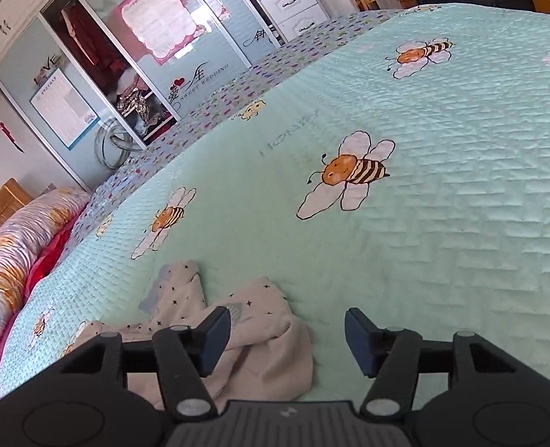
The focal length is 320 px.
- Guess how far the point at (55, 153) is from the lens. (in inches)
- 89.7 inches
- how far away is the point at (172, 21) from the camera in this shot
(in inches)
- 76.5 inches
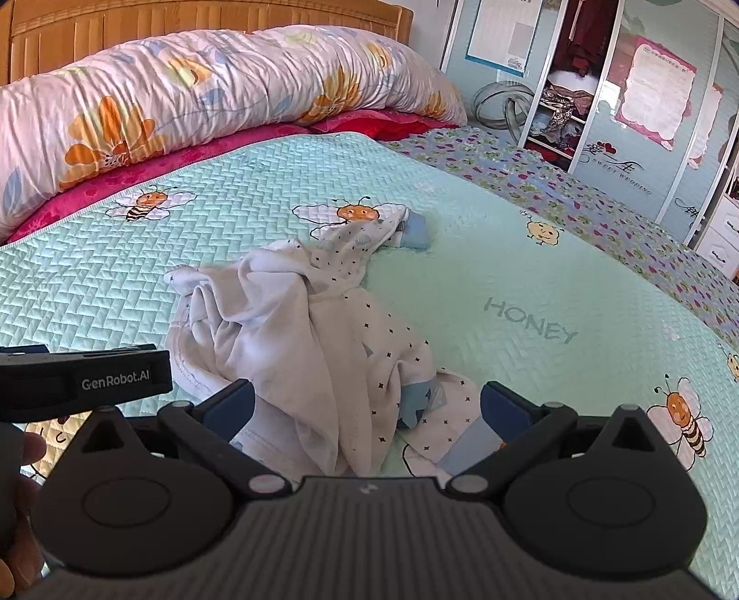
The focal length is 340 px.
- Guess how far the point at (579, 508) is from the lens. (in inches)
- 1.7 inches
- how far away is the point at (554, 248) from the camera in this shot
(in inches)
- 23.4 inches
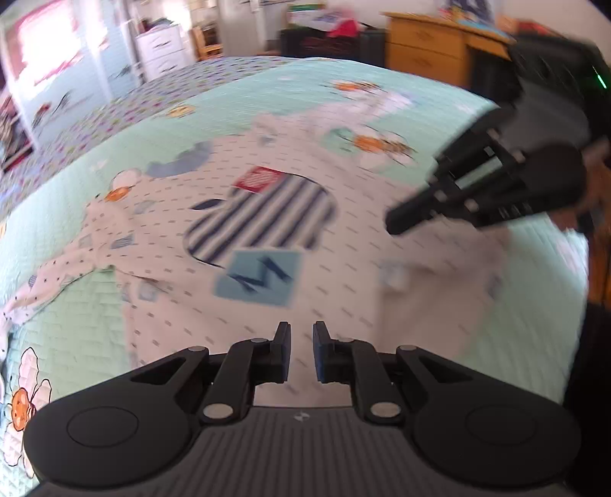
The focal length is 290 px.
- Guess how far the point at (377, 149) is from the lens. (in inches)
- 12.5 inches
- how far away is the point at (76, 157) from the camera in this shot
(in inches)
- 21.4 inches
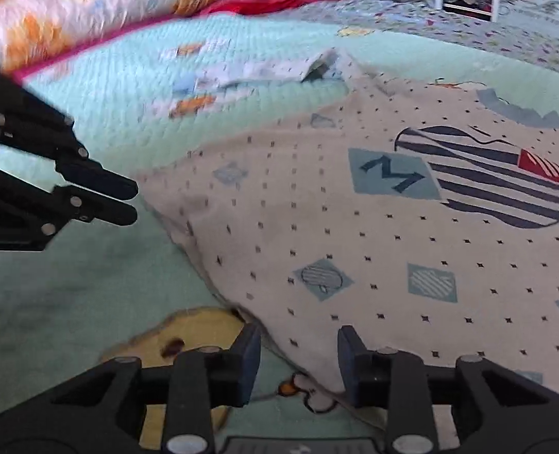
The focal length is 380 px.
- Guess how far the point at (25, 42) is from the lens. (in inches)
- 29.2 inches
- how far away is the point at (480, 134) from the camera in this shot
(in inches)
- 13.5 inches
